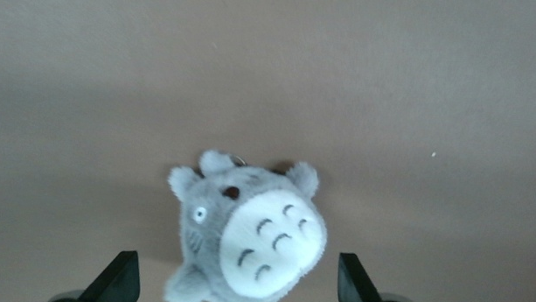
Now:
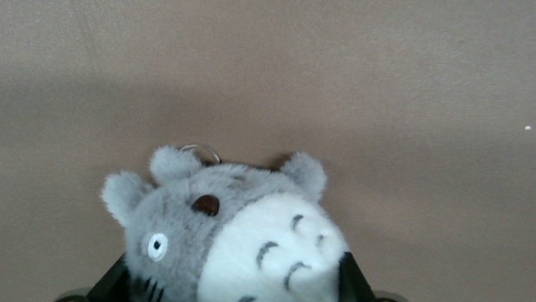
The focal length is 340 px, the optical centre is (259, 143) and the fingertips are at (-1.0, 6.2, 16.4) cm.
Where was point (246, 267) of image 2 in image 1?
[249, 232]
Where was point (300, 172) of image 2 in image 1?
[298, 176]
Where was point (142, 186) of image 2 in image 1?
[194, 176]
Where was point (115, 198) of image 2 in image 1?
[177, 183]
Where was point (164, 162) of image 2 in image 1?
[210, 162]
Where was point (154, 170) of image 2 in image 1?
[202, 167]
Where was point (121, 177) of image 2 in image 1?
[181, 169]
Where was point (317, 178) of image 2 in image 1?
[310, 181]
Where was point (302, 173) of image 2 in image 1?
[299, 177]
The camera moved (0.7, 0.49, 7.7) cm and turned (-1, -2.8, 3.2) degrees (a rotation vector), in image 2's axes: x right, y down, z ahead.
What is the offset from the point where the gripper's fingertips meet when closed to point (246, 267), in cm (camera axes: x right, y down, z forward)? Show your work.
Match in image 1: (249, 232)
Lens distortion: small
Without the rotation = (249, 232) rotated by (1, 2.8, -3.2) degrees = (270, 226)
Parallax in y = 226 - 267 = -41 px
Pixels from centre = 226 - 143 = 83 px
Depth = (focal length × move down - pixels from centre × move ahead) / parallax = (340 × 0.49 - 83 × 7.7) / (-41) = (166.6 - 639.1) / (-41) = -472.5 / (-41) = 11.5 cm
Right of the camera = (x - centre x) × depth / focal length = (246 - 259) × 11.5 / 340 = -0.4 cm
Down from the camera = (y - centre y) × depth / focal length = (267 - 143) × 11.5 / 340 = 4.2 cm
Offset = (right, down, depth) - fingertips = (-0.4, 4.2, 11.5) - (-1.0, 6.2, 16.4) = (0.6, -2.0, -4.9) cm
Between the fingers? no
